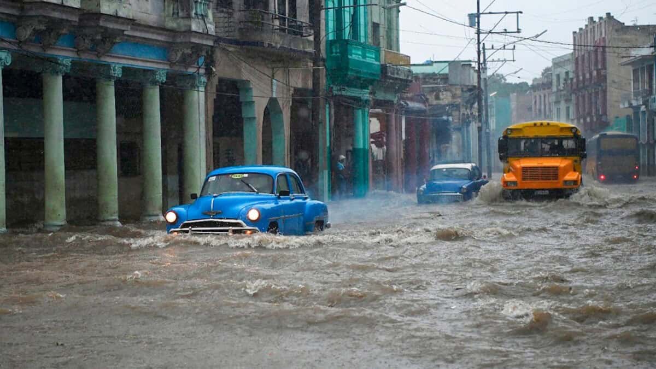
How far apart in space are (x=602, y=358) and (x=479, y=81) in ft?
156

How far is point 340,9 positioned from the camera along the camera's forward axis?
39062 mm

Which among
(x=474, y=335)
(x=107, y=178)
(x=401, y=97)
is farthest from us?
(x=401, y=97)

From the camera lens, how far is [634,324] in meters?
9.51

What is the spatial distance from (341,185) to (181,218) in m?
23.2

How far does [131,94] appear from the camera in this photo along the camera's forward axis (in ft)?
93.8

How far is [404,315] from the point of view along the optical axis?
10117 mm

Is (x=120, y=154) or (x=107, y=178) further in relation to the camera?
(x=120, y=154)

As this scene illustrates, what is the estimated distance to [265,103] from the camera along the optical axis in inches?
1243

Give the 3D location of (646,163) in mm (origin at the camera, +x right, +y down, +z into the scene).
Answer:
(23487, -1532, 69250)

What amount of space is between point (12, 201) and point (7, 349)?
54.4 ft

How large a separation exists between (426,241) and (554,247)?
7.75 feet

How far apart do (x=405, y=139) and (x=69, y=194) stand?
29470 millimetres

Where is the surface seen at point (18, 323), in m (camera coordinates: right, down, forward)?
(-3.21, 1.45, 9.73)

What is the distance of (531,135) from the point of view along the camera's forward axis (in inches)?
1193

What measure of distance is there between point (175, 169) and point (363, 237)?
42.8 feet

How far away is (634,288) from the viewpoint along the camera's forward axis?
11.8m

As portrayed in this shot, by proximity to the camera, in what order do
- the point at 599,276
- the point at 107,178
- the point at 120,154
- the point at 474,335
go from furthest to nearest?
the point at 120,154, the point at 107,178, the point at 599,276, the point at 474,335

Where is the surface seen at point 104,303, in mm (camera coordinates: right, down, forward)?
(-2586, 1370, 10844)

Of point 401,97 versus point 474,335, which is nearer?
point 474,335

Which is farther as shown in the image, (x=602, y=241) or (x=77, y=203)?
(x=77, y=203)

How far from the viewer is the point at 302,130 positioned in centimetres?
3809

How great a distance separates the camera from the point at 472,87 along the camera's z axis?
67.9 meters
